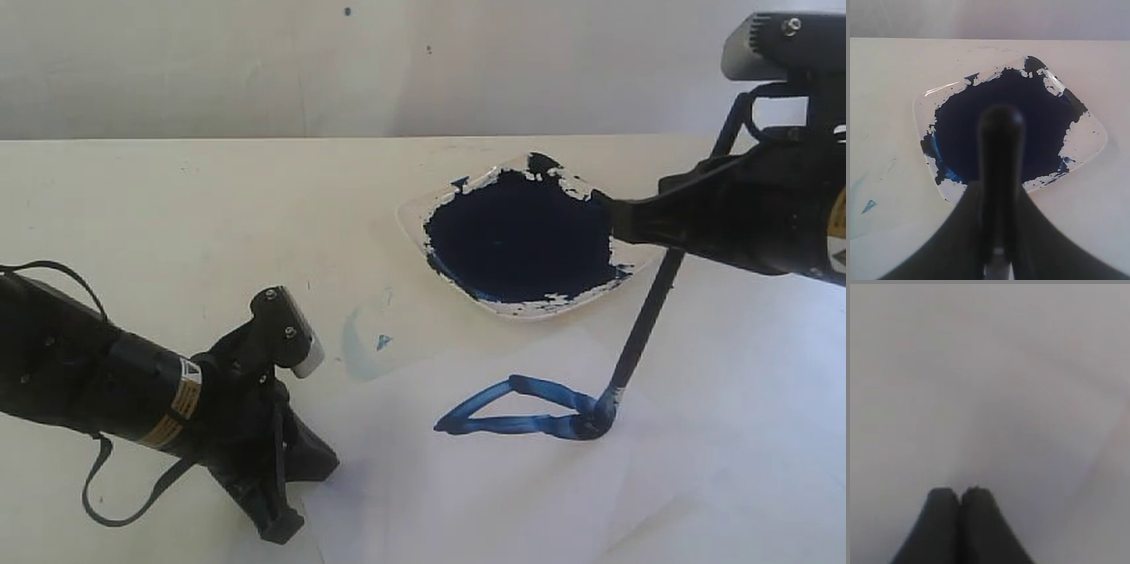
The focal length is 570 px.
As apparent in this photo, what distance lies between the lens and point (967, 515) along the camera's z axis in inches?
4.06

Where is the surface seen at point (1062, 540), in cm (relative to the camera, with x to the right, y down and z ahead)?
(1.7, 2.8, 14.0)

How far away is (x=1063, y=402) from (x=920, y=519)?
58 mm

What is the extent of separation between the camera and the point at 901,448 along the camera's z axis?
13.7 centimetres

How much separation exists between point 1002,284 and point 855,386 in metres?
0.047

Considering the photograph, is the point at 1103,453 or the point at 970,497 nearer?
the point at 970,497

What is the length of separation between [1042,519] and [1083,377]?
1.46 inches

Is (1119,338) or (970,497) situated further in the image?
(1119,338)

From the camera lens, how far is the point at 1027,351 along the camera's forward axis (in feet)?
0.478

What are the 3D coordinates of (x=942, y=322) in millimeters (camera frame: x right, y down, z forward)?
(-12, -26, 143)

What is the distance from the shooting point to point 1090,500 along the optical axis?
0.469ft

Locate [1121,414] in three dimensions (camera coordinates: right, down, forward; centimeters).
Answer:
(3.3, -0.3, 14.7)

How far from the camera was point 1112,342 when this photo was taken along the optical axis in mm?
150

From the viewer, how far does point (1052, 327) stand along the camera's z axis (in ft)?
0.484

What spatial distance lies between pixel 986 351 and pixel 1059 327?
21 mm

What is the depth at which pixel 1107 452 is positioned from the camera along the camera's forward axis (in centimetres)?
14.5

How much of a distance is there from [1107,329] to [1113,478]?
3.9cm

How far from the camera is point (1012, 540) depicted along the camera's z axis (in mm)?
96

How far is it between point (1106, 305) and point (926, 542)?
0.286 feet

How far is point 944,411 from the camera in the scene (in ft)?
0.458

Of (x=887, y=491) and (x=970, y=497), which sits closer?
(x=970, y=497)
